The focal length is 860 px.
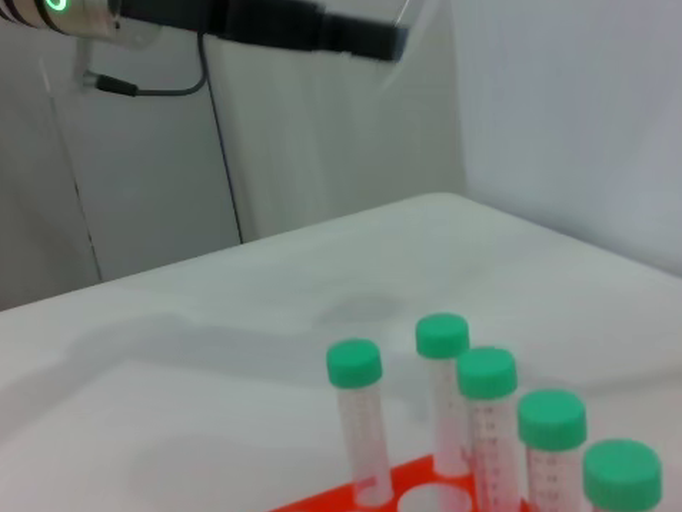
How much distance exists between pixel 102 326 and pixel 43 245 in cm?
157.5

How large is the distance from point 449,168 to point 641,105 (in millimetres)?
561

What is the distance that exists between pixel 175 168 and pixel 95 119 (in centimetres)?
22.9

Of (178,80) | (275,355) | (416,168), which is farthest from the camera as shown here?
(178,80)

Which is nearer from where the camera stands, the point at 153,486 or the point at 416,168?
the point at 153,486

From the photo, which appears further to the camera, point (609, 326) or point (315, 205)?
point (315, 205)

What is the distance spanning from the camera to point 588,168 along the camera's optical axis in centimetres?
72.6

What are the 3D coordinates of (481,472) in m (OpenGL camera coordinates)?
(0.048, -0.075, -0.303)

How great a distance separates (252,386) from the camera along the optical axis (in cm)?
59.9

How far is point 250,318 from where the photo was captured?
706 mm

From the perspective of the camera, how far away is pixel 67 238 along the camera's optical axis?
221.5 cm

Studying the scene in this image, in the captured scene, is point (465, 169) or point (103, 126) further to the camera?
point (103, 126)

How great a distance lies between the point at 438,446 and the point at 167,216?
6.475ft

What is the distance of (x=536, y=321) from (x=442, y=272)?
0.129 meters

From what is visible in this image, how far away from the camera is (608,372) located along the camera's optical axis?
54.2cm

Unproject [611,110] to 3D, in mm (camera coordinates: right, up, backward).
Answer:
(211, 114, -682)

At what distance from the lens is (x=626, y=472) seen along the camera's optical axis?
0.743ft

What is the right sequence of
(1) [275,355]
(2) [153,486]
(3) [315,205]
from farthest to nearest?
(3) [315,205], (1) [275,355], (2) [153,486]

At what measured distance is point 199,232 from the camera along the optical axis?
7.480 feet

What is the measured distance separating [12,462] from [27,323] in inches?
9.21

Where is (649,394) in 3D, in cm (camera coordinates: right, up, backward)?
(17.9, -8.0, -51.3)

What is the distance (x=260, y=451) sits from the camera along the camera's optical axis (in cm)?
52.2

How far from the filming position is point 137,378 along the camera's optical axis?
63.5 cm
